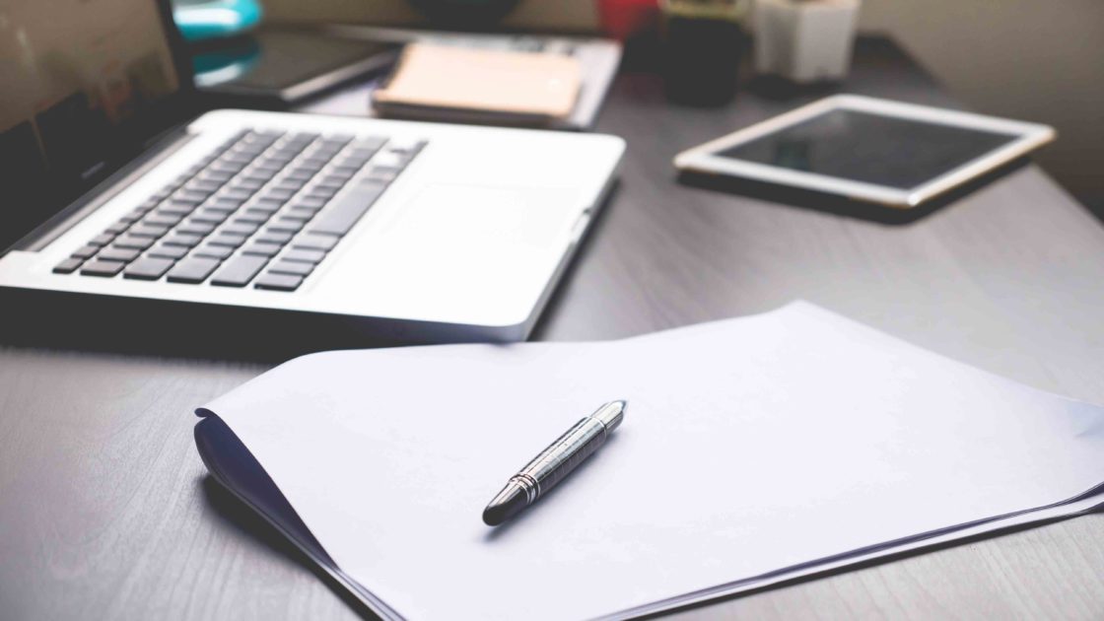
- How far apart, point to point, are the tablet located at (866, 148) and the pen located at (554, 463)?
- They're about 342 mm apart.
- For a 30 mm opening, is the pen located at (554, 463) narrow enough? Answer yes or no.
- Yes.
- Identify the one closer to the camera: the beige notepad located at (480, 83) or the laptop keyboard located at (248, 213).
- That's the laptop keyboard.
